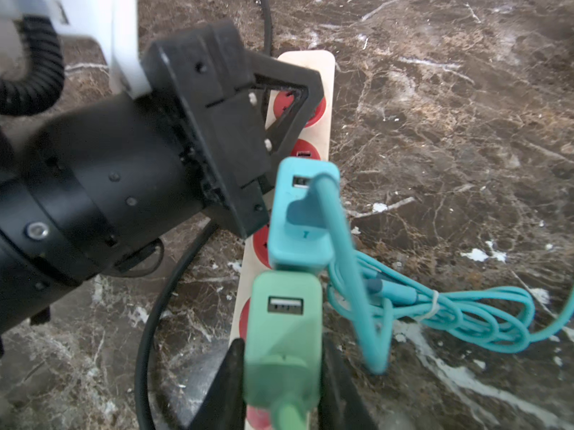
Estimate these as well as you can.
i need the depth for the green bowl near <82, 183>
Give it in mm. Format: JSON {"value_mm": null}
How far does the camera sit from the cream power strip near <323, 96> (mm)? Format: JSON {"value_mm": 153}
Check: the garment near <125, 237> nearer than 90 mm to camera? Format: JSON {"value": null}
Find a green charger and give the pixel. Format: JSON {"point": [283, 317]}
